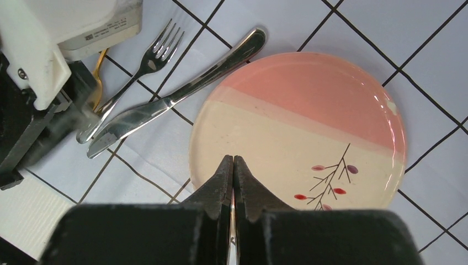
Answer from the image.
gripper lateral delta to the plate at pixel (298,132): 0.063 m to the right
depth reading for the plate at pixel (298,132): 0.232 m
